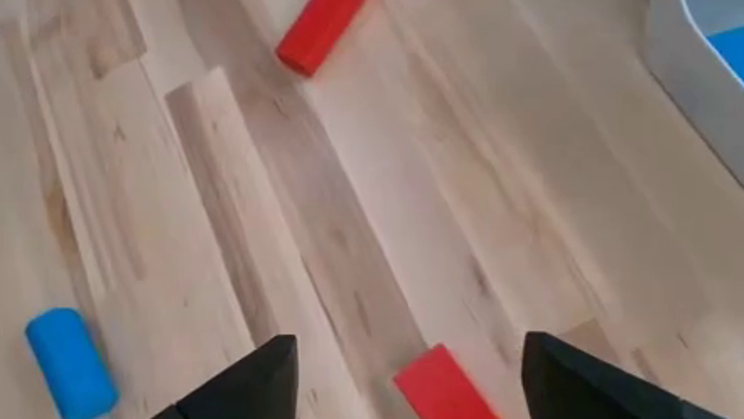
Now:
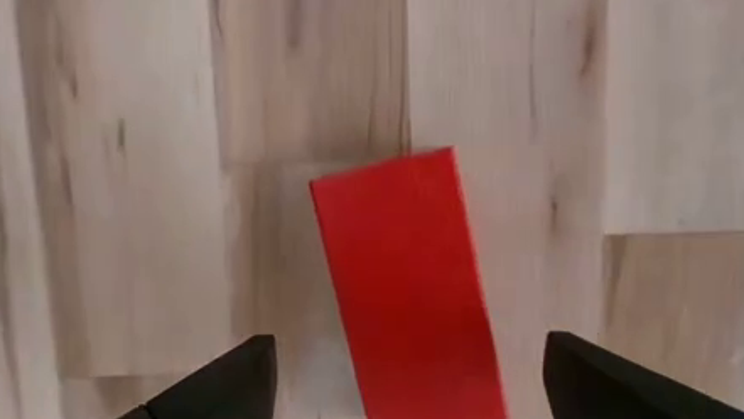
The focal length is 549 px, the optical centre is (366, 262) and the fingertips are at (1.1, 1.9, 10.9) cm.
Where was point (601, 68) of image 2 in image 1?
[489, 287]
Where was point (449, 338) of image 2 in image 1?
[472, 417]
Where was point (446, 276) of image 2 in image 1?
[462, 393]
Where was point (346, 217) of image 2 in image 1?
[412, 384]
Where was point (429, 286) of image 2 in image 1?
[455, 398]
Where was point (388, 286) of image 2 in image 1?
[440, 405]
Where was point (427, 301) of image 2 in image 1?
[457, 405]
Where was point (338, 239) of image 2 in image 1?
[413, 394]
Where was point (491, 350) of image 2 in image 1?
[491, 414]
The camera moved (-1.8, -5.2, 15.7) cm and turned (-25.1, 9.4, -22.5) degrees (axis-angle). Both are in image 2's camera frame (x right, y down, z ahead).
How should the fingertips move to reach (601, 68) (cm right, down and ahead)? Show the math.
In image 1: (489, 287)
Lens distortion: small
Corrected for the turn = (489, 287) rotated by (25.1, -9.4, 22.5) degrees = (432, 74)
Shift in x = 432 - 601 = -169 px
Pixels from centre = 432 - 366 = 66 px
Depth = (focal length * move right - pixels from centre * move ahead) / shift = (549 * (-1.8) - 66 * 15.7) / (-169) = (-988.2 - 1036.2) / (-169) = -2024.4 / (-169) = 12.0 cm
Right of the camera = (x - centre x) * depth / focal length = (601 - 366) * 12.0 / 549 = 5.1 cm
Down from the camera = (y - centre y) * depth / focal length = (68 - 262) * 12.0 / 549 = -4.2 cm
From the fingertips = (right, down, depth) - fingertips = (5.1, -4.2, 12.0) - (1.1, 1.9, 10.9) = (4.0, -6.1, 1.1) cm
Would the fingertips close on that exact spot? no
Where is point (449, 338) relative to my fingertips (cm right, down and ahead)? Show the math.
In image 1: (472, 417)
Lens distortion: small
Corrected for the turn = (472, 417) rotated by (25.1, -9.4, 22.5) degrees = (362, 187)
Shift in y = 187 - 338 = -151 px
Pixels from centre = 187 - 262 = -75 px
Depth = (focal length * move down - pixels from centre * move ahead) / shift = (549 * (-5.2) - (-75) * 15.7) / (-151) = (-2854.8 - (-1177.5)) / (-151) = -1677.3 / (-151) = 11.1 cm
Right of the camera = (x - centre x) * depth / focal length = (449 - 366) * 11.1 / 549 = 1.7 cm
Down from the camera = (y - centre y) * depth / focal length = (338 - 262) * 11.1 / 549 = 1.5 cm
From the fingertips = (right, down, depth) - fingertips = (1.7, 1.5, 11.1) - (1.1, 1.9, 10.9) = (0.6, -0.4, 0.2) cm
Would the fingertips close on that exact spot? yes
